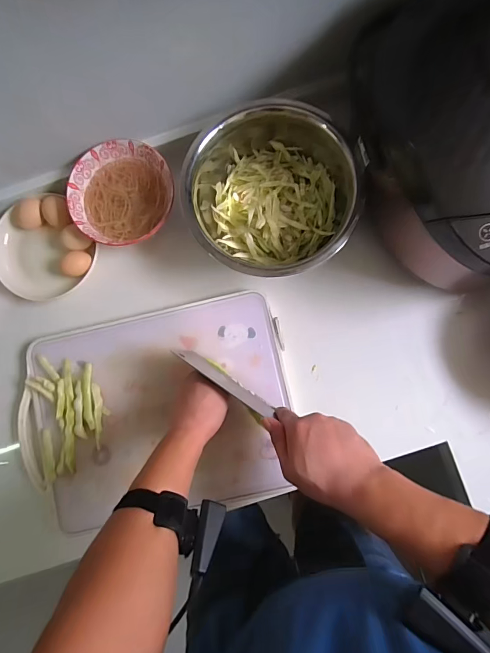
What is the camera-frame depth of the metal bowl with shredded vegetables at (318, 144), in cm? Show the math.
Opposite edges: (179, 189), (359, 189)
True size across the line of sight ≈ 27.6 cm
Size in pixels = 359 − 179 = 180 px
Focal length ≈ 360 px
Depth = focal length × true size ÷ size in pixels = 360 × 27.6 ÷ 180 = 55.2 cm
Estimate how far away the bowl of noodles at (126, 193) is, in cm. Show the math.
Opposite edges: (65, 193), (174, 192)
True size across the line of sight ≈ 17.5 cm
Size in pixels = √((174 − 65)² + (193 − 192)²) = 109 px
Depth = focal length × true size ÷ size in pixels = 360 × 17.5 ÷ 109 = 57.8 cm
